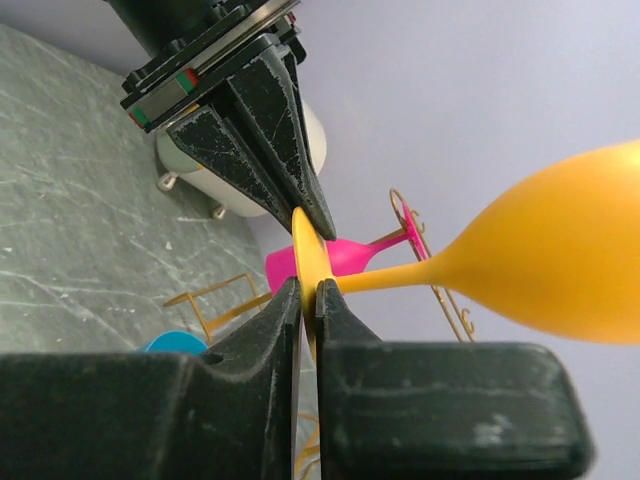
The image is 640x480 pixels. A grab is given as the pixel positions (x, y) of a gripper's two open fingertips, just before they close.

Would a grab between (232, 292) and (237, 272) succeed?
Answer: No

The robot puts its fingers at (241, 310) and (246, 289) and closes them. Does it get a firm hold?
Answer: Yes

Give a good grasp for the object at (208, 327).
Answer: [[238, 333], [245, 293]]

